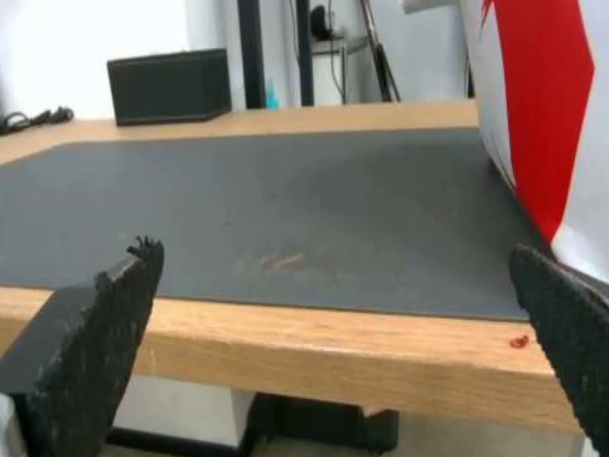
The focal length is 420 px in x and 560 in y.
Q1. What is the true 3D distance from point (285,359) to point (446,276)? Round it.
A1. Approximately 10 centimeters

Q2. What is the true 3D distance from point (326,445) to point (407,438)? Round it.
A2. Approximately 24 centimeters

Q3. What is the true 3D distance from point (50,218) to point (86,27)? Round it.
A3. Approximately 69 centimeters

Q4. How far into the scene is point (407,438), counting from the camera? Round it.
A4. Approximately 122 centimeters

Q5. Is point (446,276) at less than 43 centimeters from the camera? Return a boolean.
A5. True

